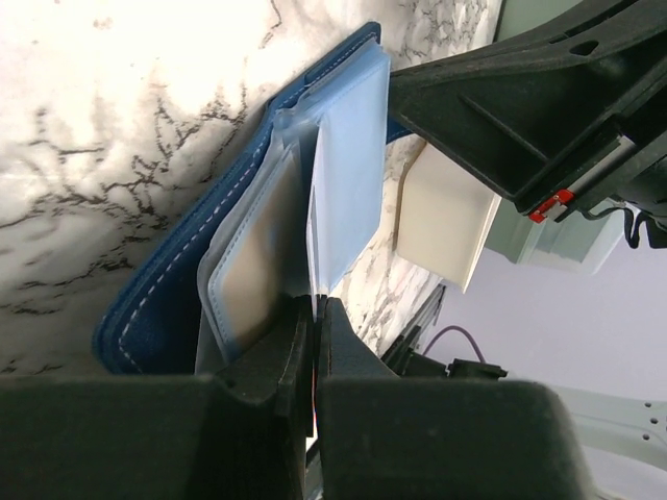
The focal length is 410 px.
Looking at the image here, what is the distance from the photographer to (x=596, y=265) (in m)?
0.583

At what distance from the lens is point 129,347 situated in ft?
0.269

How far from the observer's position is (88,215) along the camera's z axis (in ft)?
0.263

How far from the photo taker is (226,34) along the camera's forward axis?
0.097m

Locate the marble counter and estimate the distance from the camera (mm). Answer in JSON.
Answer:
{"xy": [105, 125], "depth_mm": 78}

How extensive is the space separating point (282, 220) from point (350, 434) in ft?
0.296

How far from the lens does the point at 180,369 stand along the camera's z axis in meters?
0.098

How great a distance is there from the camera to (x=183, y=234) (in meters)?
0.089

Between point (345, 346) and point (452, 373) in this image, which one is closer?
point (345, 346)

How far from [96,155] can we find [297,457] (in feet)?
0.224

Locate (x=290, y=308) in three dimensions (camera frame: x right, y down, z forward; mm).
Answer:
(-15, 17, 127)

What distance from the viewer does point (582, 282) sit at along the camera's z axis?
73.4 cm

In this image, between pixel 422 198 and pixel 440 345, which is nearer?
pixel 422 198

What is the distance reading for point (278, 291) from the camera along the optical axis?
4.70 inches

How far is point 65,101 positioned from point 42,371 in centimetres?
5.3

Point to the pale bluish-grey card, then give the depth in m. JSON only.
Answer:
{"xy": [349, 177], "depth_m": 0.165}

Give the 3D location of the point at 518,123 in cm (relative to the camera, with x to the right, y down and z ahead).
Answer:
(7.6, -5.5, 17.0)

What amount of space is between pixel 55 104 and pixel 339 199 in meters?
0.108

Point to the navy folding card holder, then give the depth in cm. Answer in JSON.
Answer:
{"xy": [157, 302], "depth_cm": 8.6}

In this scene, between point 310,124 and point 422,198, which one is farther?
point 422,198
